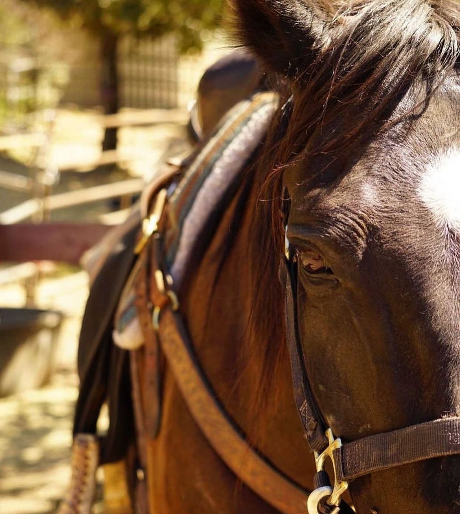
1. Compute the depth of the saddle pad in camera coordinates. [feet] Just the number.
5.4
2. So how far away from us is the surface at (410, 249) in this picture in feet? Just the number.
3.9
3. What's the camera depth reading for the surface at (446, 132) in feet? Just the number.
4.1
